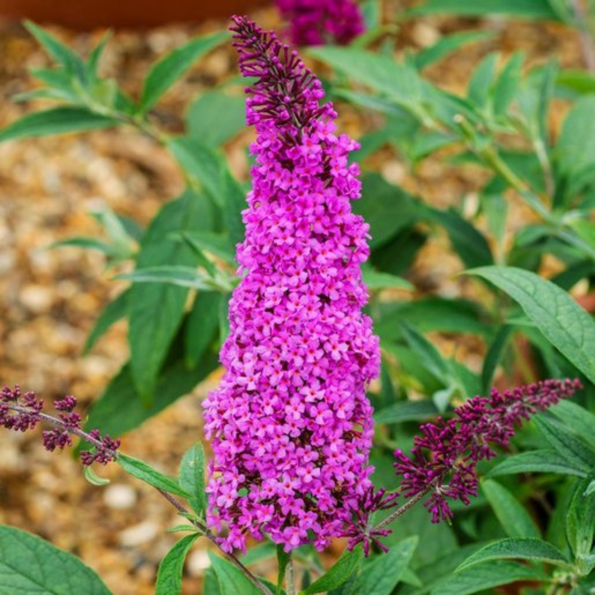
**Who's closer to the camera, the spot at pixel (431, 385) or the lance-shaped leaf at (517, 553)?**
the lance-shaped leaf at (517, 553)

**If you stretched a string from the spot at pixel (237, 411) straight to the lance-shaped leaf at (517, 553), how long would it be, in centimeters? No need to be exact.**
approx. 11 cm

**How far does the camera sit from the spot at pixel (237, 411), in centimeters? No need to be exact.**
approx. 50 cm

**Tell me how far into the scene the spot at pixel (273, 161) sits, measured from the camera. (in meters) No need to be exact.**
approx. 0.49 m

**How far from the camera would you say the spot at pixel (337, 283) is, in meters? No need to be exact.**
approx. 0.49 m

